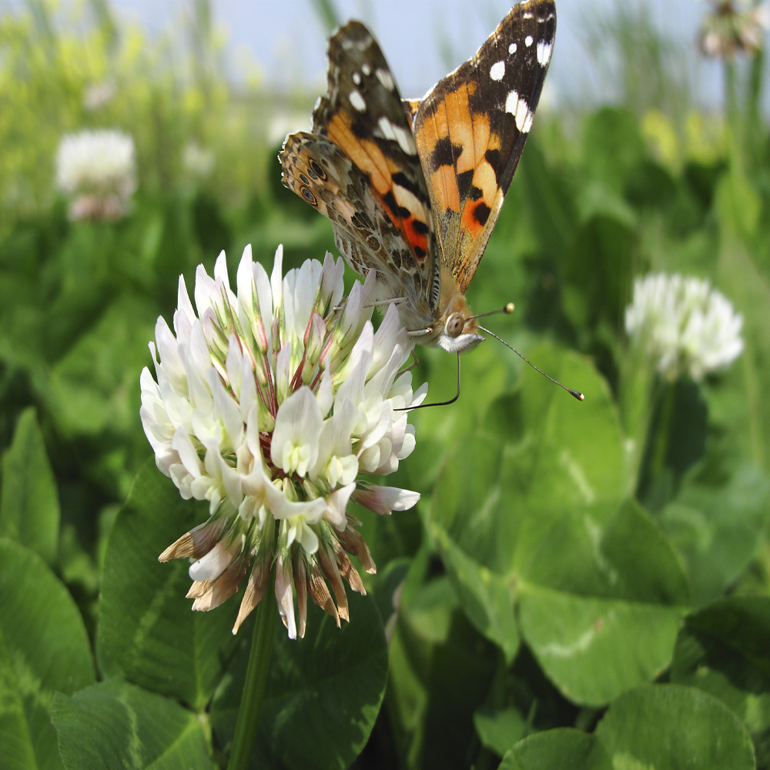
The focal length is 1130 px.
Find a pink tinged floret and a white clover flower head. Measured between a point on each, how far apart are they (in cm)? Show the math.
Pink tinged floret: at (285, 594), depth ≈ 7.6 cm
White clover flower head: at (279, 428), depth ≈ 7.6 cm
Difference across the image ≈ 1.1 cm
Depth difference = 7.6 − 7.6 = 0.0 cm
Distance = √(difference across the image² + depth difference²) = √(1.1² + 0.0²) = 1.1 cm
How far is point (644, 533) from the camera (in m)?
0.10
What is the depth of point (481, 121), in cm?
9.7
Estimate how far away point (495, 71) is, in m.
0.10
